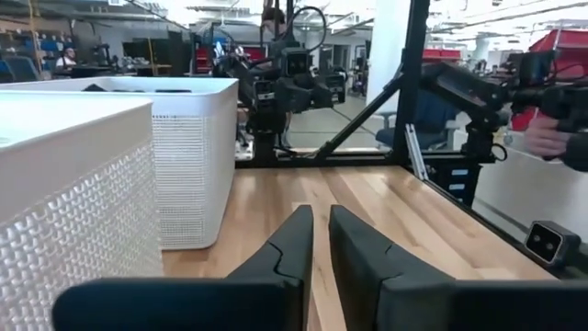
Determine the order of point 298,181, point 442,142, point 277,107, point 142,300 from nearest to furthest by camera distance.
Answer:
point 142,300 < point 277,107 < point 298,181 < point 442,142

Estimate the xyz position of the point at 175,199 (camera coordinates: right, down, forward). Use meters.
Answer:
(-0.160, 0.040, 0.395)

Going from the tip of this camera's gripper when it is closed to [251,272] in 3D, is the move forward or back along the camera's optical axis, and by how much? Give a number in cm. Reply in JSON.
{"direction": "back", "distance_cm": 4.9}

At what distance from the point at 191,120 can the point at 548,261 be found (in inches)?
19.57

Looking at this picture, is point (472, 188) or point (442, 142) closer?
point (472, 188)

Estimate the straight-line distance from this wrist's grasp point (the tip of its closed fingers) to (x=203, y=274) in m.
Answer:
0.318

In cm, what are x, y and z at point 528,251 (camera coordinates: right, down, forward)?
(33.0, 11.7, 41.7)

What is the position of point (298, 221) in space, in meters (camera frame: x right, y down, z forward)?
(0.001, 0.016, 0.091)

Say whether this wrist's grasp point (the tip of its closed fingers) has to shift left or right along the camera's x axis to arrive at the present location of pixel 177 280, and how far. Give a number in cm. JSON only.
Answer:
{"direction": "left", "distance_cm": 2.4}

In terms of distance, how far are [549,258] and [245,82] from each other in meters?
0.637

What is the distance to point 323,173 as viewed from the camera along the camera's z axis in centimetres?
75.0

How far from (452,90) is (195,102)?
28.59 inches

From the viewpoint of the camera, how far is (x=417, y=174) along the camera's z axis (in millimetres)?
733

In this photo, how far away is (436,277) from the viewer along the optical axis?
0.060m

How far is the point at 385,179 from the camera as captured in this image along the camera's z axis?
2.336 ft

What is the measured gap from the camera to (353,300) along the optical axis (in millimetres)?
77

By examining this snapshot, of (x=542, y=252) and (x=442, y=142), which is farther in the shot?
(x=442, y=142)

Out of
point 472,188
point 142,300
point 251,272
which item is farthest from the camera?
point 472,188

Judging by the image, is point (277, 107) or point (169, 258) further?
point (277, 107)

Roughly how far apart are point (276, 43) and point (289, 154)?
302 millimetres

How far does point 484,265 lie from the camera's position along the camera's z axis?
0.403 m

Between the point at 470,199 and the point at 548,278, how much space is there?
51.6cm

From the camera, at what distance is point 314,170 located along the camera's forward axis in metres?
0.771

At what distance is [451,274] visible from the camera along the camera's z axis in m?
0.385

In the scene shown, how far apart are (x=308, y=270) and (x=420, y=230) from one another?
472mm

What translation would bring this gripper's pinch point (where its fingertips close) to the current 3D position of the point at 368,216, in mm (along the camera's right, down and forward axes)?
(121, 67, 428)

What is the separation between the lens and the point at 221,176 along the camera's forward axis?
48.6 centimetres
